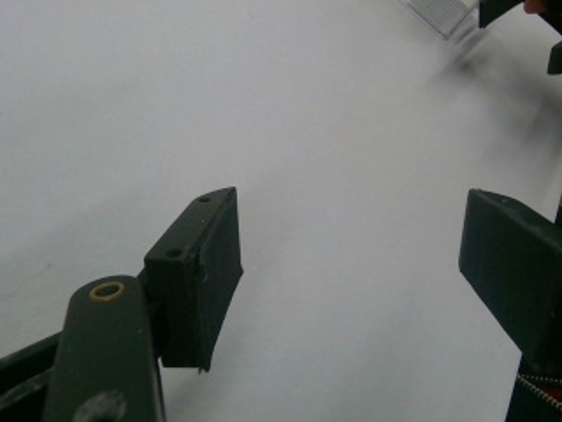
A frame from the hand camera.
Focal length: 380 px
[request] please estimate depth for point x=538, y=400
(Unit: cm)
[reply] around 18.3 cm
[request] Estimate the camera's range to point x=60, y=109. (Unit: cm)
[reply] around 16.8 cm
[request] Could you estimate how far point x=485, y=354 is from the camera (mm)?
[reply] around 188 mm
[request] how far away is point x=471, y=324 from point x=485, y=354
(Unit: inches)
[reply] around 0.6 in
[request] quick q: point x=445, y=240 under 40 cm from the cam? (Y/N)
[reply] Y
